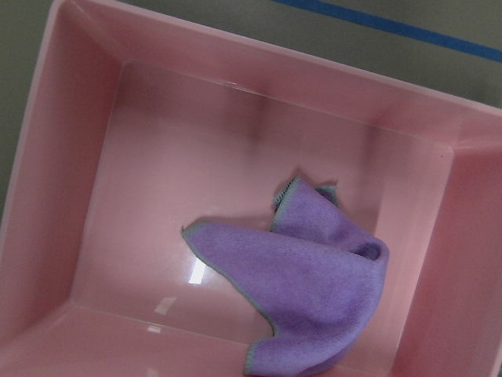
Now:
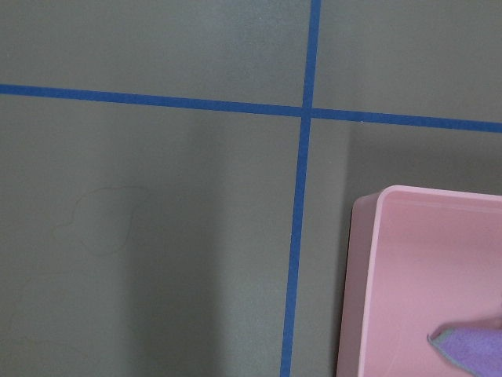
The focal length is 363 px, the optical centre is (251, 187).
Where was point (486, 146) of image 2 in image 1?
[283, 23]
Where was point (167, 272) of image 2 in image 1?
out of view
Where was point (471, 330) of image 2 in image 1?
[224, 225]
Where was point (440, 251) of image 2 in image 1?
[210, 136]
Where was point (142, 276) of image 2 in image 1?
out of view
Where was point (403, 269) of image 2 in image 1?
[165, 149]
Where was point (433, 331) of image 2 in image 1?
[189, 223]
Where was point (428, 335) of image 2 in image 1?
[182, 227]
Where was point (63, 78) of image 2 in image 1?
out of view
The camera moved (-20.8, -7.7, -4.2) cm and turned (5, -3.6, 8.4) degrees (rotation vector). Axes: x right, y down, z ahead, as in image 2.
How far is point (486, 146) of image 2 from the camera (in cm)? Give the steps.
Match in image 1: (283, 23)
Lens distortion: small
Without the rotation = (283, 23) rotated by (-5, 3.6, -8.4) degrees = (283, 55)
Disparity in x = 283 - 486 = -203 px
Pixels from centre = 283 - 251 = 32 px
Depth = (focal length × move right - pixels from centre × move ahead) / disparity = (363 × (-20.8) - 32 × (-4.2)) / (-203) = (-7550.4 - (-134.4)) / (-203) = -7416 / (-203) = 36.5 cm
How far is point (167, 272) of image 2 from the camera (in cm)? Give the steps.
Match in image 1: out of view, so can't triangulate
Depth ≈ 36.9 cm
